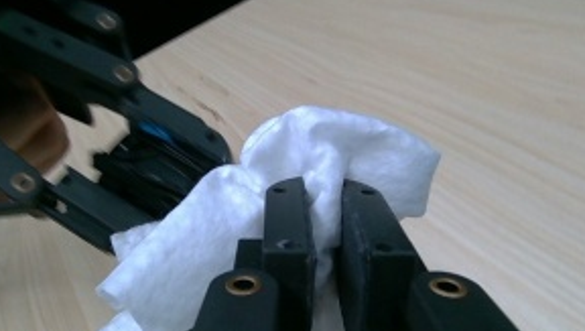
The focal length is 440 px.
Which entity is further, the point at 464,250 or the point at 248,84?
the point at 248,84

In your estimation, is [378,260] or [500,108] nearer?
[378,260]

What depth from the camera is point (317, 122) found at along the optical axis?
0.292 feet

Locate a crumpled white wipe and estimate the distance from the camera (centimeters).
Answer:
(297, 153), 9.3 centimeters

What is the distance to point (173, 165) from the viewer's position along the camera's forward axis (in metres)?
0.140

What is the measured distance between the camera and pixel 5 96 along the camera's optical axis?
167 millimetres

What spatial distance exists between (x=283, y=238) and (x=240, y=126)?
11.38 inches

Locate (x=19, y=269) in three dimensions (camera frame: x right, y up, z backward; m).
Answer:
(-0.190, -0.072, -0.295)

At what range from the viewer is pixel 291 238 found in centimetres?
7.3

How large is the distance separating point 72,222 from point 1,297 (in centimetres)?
21.2

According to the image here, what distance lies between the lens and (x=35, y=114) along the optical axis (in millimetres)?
175

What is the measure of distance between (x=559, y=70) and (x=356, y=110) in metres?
0.141

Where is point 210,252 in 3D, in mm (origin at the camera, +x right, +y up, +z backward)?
(-17, -18, -87)

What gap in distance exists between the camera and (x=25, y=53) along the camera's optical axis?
14.3cm

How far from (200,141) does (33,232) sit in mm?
255

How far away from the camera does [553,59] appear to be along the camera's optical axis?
0.324m

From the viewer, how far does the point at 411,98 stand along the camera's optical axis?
33.1 centimetres

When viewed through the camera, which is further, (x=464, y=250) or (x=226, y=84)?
(x=226, y=84)
